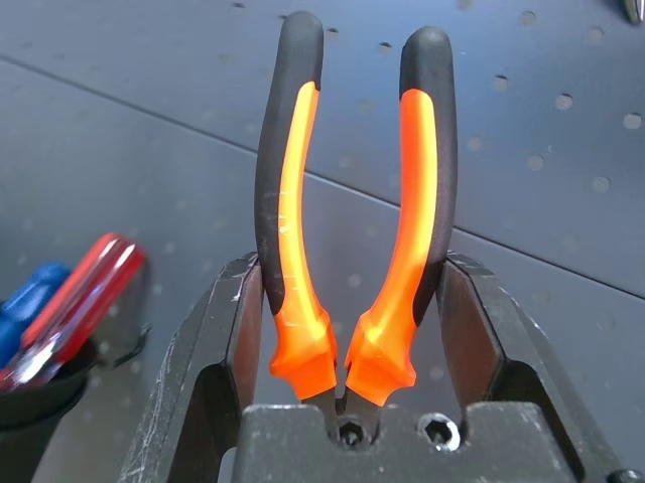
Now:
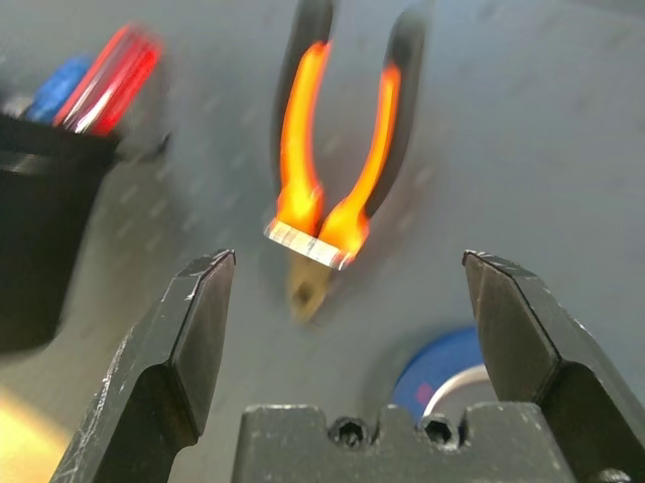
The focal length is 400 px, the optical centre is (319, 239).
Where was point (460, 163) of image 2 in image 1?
[456, 402]
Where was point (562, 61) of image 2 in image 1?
[558, 320]
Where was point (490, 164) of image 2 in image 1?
hidden
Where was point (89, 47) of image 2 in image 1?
[74, 227]
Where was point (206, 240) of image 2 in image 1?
hidden
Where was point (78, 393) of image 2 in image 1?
out of view
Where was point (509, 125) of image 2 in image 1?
hidden
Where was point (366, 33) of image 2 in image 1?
[361, 262]
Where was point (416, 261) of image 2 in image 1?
out of view
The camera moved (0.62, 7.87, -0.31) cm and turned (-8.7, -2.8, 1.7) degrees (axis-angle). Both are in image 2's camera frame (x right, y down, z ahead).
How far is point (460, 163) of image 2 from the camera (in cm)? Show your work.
Match in image 1: (456, 402)
Lens distortion: small
With the camera's turn undone = (456, 402) rotated by (8.7, 2.8, -1.7) degrees = (475, 333)
Parallax in y = 333 - 163 = 170 px
Pixels from centre = 333 - 239 = 94 px
Depth = (focal length · move down - pixels from centre · move ahead) / parallax = (400 · 7.87 - 94 · (-0.31)) / 170 = (3148 - (-29.14)) / 170 = 3177.14 / 170 = 18.7 cm
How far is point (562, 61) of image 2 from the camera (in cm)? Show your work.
Match in image 1: (558, 320)
Lens distortion: small
With the camera's turn undone = (558, 320) rotated by (8.7, 2.8, -1.7) degrees = (582, 252)
Parallax in y = 252 - 61 = 191 px
Pixels from centre = 252 - 239 = 13 px
Depth = (focal length · move down - pixels from centre · move ahead) / parallax = (400 · 7.87 - 13 · (-0.31)) / 191 = (3148 - (-4.03)) / 191 = 3152.03 / 191 = 16.5 cm
